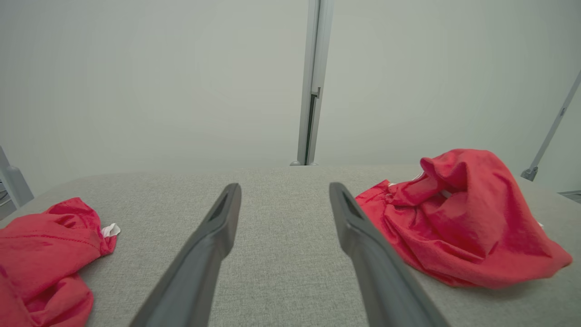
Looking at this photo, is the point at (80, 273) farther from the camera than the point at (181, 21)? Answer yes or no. no
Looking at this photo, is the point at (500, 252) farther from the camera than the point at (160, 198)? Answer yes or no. no
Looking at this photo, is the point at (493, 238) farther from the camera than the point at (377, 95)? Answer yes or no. no
